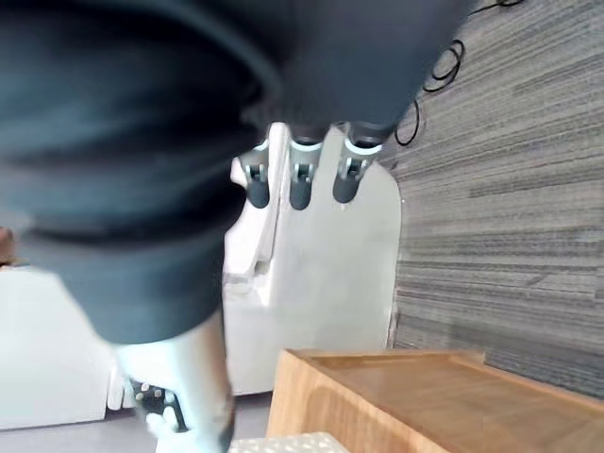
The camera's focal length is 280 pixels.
Comparing the surface at (146, 293) and the surface at (430, 190), the smaller distance from the camera belongs to the surface at (146, 293).
Comparing the surface at (26, 195) and the surface at (461, 65), the smaller distance from the camera belongs to the surface at (26, 195).
Comparing the surface at (455, 410) and the surface at (166, 165), the smaller distance from the camera belongs to the surface at (166, 165).
The surface at (415, 70) lies at roughly 6.5 cm from the camera.
